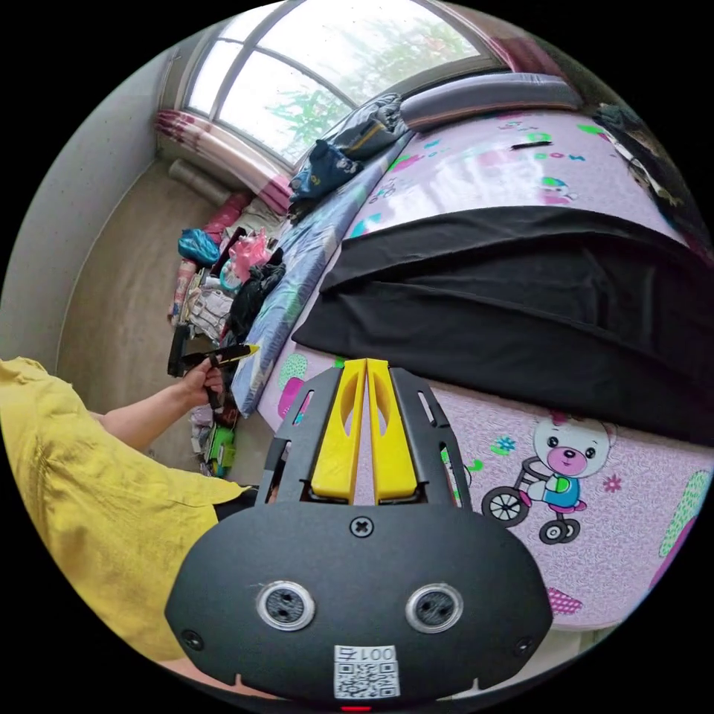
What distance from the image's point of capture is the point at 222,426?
2312mm

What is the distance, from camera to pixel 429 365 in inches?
11.70

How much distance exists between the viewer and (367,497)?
0.284m

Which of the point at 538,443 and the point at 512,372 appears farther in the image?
the point at 512,372

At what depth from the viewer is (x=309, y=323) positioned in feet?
1.859

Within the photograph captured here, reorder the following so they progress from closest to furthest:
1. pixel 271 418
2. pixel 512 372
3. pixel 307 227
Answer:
1. pixel 512 372
2. pixel 271 418
3. pixel 307 227

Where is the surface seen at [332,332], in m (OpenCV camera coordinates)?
(-0.065, -0.072, 0.481)

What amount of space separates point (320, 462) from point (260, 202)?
2.761m

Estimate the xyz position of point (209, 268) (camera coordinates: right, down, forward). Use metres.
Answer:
(-1.552, -0.981, 1.685)

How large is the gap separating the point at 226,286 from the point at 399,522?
1.791m

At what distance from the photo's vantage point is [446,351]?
11.37 inches

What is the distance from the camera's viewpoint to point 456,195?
384mm

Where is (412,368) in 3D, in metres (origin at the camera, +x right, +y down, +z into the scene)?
(0.079, 0.007, 0.312)

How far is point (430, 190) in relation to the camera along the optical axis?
0.456 meters

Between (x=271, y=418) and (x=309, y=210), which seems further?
(x=309, y=210)

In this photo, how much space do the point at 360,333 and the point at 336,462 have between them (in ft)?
1.207

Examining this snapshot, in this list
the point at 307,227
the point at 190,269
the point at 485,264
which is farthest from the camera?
the point at 190,269

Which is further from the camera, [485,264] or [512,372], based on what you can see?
[485,264]

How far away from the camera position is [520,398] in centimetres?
20.6

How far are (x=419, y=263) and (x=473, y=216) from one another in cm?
16.9

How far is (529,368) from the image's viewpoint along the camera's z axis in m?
0.207

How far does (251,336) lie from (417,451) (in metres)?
0.873

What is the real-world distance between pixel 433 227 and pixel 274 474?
523 millimetres
